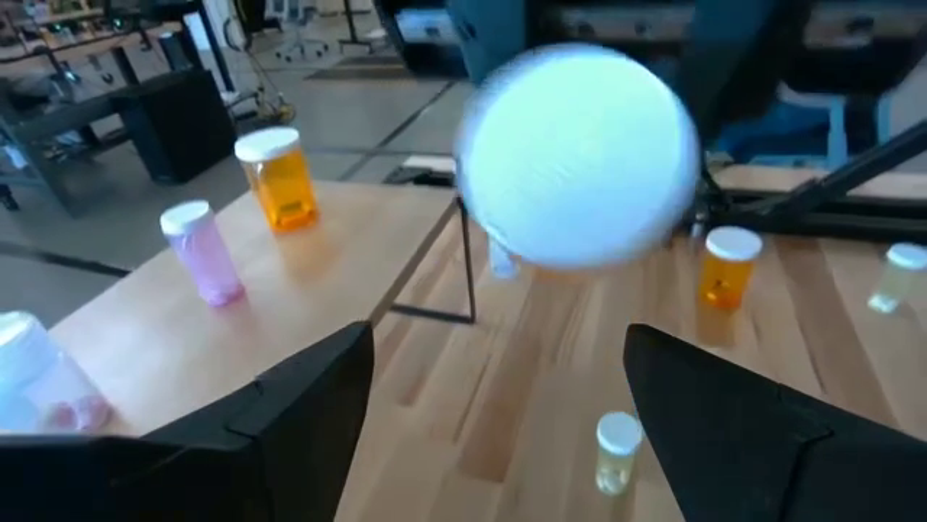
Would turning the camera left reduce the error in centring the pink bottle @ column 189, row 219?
Yes
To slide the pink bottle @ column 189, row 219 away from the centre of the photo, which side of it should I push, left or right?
Right
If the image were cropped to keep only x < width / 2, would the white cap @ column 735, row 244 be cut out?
Yes
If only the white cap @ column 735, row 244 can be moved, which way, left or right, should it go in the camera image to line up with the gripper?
Left
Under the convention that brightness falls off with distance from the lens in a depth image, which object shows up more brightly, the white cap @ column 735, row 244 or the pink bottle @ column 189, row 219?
The pink bottle
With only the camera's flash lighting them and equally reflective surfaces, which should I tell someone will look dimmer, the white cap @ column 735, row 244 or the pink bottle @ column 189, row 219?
The white cap
